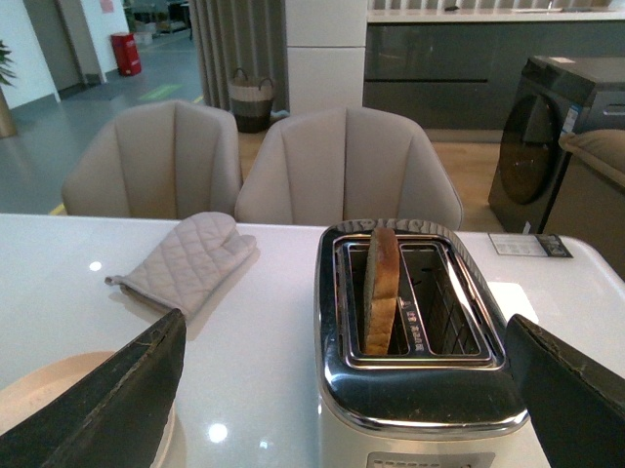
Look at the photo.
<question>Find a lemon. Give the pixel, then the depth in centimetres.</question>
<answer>This photo doesn't show any lemon.</answer>
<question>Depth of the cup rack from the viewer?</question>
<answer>This image doesn't seem to have a cup rack in it.</answer>
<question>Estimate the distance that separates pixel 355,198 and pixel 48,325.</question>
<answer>65.4 centimetres</answer>
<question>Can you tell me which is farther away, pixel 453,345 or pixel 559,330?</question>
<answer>pixel 559,330</answer>
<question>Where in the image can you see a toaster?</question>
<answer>414,340</answer>
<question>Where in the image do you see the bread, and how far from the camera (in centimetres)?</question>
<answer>381,287, 29.7 centimetres</answer>
